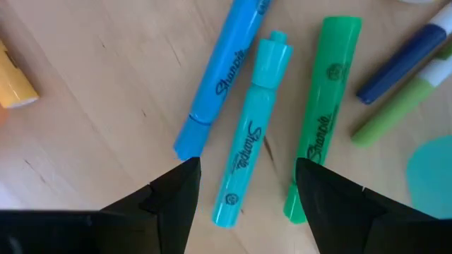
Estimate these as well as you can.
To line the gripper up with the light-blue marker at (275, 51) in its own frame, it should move 1 centimeter right and 5 centimeters up.
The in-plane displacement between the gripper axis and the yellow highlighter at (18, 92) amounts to 14 centimeters left and 3 centimeters up.
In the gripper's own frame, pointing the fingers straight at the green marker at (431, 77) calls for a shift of 9 centimeters right and 4 centimeters up.
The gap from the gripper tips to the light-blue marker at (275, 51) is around 6 centimeters.
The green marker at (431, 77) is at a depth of 12 centimeters.
